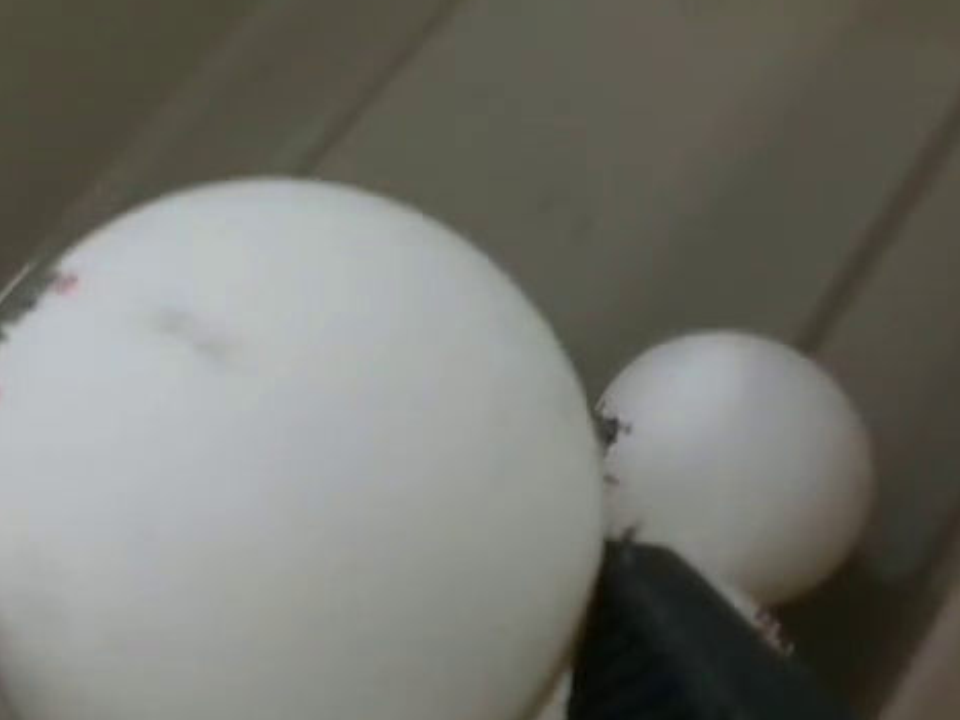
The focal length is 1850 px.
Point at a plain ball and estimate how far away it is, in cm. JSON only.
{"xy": [275, 481], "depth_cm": 10.2}
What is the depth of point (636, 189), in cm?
35.6
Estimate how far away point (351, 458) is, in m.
0.10
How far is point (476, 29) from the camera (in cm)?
39.5
